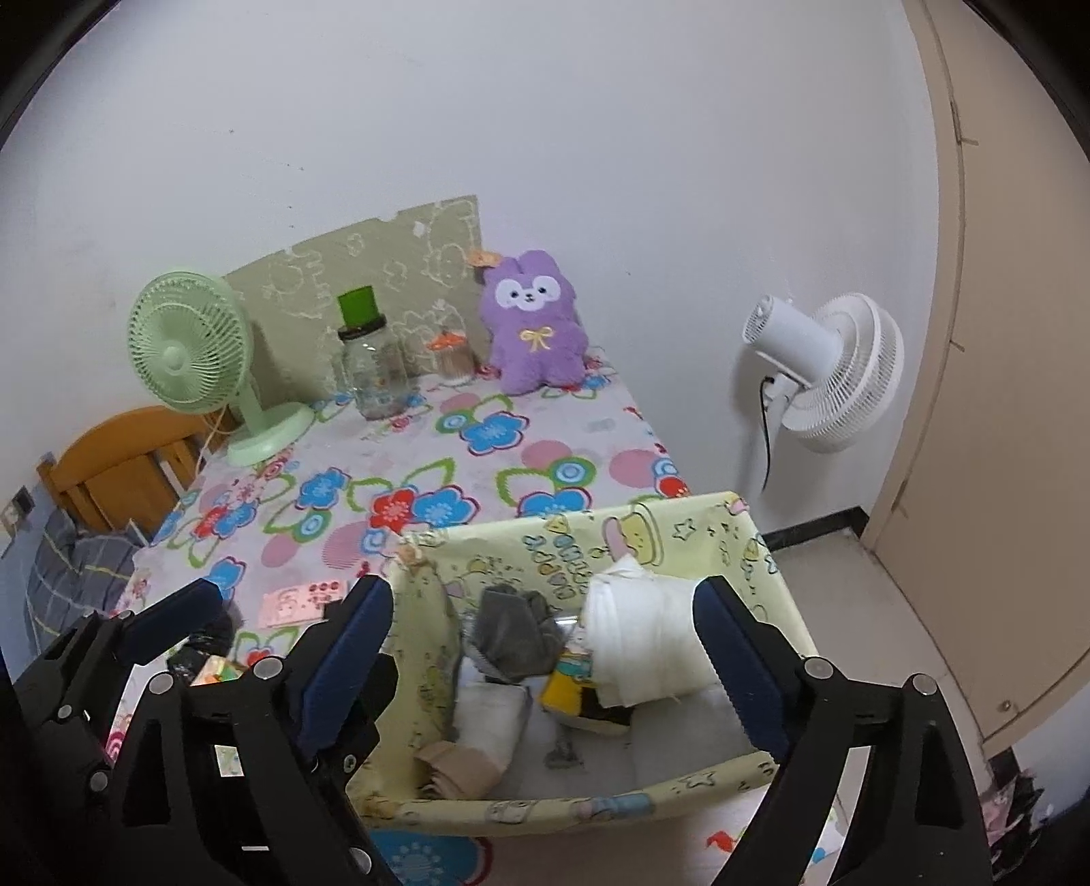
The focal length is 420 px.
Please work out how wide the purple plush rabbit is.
I'd put it at 4.7 inches.
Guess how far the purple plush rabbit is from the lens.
Its depth is about 21.3 inches.
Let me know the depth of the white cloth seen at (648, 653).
Its depth is about 7.4 inches.
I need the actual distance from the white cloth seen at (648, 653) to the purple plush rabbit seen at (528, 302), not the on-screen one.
That's roughly 18.8 inches.
